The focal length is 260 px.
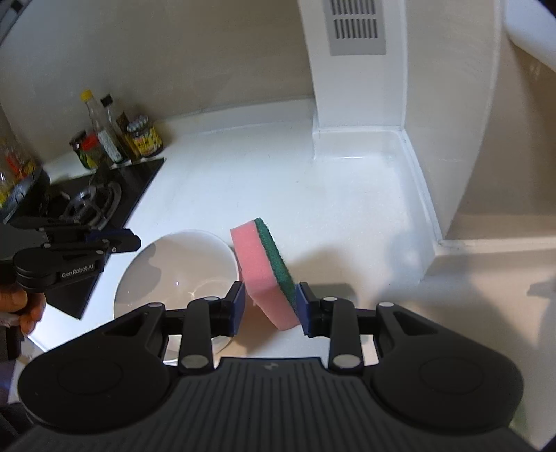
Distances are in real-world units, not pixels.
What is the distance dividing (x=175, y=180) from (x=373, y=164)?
1.303 ft

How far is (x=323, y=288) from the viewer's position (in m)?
0.304

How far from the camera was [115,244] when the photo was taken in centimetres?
24.0

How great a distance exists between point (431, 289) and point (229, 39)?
21.36 inches

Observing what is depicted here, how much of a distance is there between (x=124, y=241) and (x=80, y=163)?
808mm

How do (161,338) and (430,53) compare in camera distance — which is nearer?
(161,338)

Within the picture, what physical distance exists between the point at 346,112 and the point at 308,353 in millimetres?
339

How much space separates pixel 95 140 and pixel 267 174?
1.765ft

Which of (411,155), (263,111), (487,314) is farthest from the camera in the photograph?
(263,111)

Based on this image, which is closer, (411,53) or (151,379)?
(151,379)

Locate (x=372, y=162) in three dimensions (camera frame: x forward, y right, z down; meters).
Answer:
(0.416, 0.162, -0.116)

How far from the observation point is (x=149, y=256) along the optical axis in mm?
286

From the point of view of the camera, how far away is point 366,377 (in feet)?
0.175

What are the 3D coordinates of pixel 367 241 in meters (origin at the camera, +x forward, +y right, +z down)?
(0.331, 0.119, 0.014)

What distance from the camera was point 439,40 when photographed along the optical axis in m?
0.159

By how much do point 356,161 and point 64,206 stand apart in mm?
811

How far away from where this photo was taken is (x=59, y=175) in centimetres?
79.0

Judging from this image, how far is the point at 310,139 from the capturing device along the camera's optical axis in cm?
50.5

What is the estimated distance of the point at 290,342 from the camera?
269 mm

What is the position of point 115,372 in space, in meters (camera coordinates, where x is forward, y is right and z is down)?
(0.047, -0.039, 0.034)

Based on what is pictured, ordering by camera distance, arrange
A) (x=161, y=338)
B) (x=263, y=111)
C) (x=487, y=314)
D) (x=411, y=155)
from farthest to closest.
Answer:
1. (x=263, y=111)
2. (x=411, y=155)
3. (x=487, y=314)
4. (x=161, y=338)

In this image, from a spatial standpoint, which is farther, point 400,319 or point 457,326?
point 457,326

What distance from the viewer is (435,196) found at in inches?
10.19
